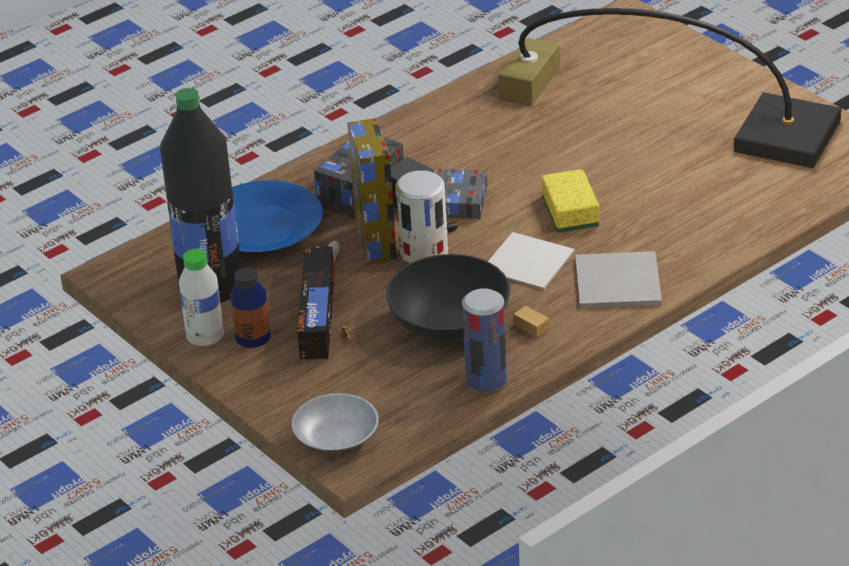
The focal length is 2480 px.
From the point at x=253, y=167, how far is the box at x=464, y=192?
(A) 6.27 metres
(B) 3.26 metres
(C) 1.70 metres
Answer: C
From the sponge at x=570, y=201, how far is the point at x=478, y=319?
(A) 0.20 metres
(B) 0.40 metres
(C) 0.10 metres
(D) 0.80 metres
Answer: B
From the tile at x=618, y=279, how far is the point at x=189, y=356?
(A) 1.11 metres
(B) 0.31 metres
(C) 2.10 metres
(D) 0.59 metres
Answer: D
